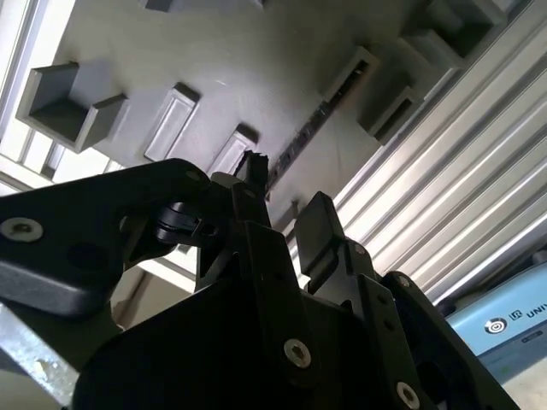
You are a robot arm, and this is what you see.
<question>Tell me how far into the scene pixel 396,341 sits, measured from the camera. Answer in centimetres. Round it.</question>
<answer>Approximately 8 centimetres.</answer>
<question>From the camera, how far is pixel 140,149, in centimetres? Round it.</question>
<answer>Approximately 23 centimetres.</answer>
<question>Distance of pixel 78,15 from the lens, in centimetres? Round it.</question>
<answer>Approximately 20 centimetres.</answer>
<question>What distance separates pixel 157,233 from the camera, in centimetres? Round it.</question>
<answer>Approximately 10 centimetres.</answer>
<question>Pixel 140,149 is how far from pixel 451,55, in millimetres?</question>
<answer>Approximately 198 millimetres.</answer>
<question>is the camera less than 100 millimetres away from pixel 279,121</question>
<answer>No.</answer>
